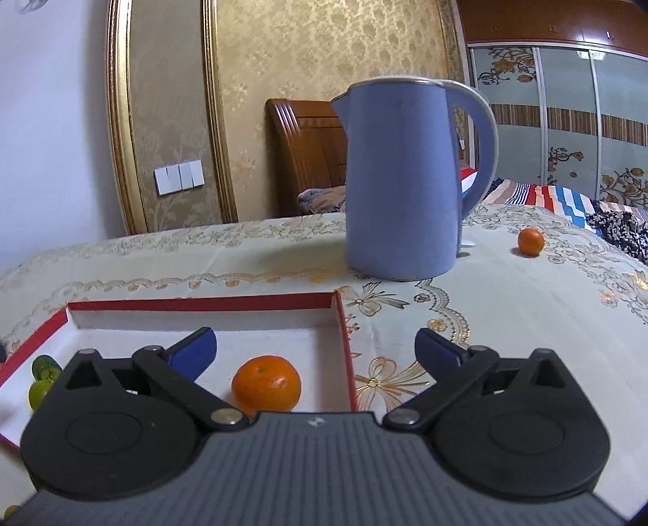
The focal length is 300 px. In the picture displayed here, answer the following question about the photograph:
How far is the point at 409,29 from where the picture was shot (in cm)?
169.9

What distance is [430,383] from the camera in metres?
0.19

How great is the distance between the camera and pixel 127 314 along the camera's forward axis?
0.27 metres

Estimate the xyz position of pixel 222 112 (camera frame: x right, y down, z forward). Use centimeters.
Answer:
(-33.7, -52.0, 97.3)

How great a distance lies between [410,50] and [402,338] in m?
2.26

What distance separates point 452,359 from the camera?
9.2 centimetres

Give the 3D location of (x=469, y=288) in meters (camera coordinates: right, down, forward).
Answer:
(0.168, 0.036, 0.298)

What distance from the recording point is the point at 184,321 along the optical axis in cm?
26.6

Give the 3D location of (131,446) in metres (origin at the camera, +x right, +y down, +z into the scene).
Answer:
(-0.035, 0.036, 0.041)

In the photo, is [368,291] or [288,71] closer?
[368,291]

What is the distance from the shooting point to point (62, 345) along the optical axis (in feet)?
0.78

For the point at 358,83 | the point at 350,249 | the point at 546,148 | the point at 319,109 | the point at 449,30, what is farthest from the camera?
the point at 546,148

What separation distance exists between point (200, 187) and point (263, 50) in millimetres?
666

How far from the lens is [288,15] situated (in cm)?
107.9

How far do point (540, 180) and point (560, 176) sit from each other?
10.01 inches

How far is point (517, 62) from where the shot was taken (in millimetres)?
2205

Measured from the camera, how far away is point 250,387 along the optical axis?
16.5 centimetres

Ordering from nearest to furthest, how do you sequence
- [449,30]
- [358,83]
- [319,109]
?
[358,83] < [319,109] < [449,30]

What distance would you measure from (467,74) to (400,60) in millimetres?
1400

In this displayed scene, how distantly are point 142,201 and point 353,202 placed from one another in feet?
2.63

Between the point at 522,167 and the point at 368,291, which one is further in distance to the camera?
the point at 522,167

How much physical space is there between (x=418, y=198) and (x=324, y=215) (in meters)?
0.31

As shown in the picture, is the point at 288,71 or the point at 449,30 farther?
the point at 449,30
